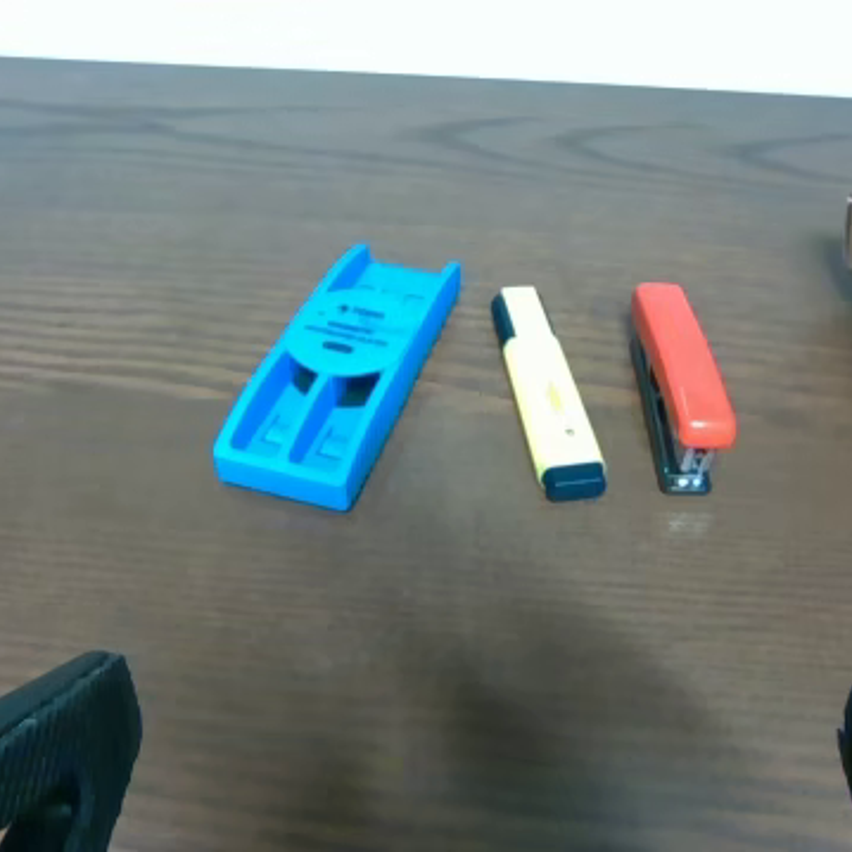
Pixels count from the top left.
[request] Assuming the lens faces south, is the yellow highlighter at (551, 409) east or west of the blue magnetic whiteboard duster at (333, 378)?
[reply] West.
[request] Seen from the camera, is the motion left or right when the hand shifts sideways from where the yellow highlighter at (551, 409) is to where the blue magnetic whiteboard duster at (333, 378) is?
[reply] Left.
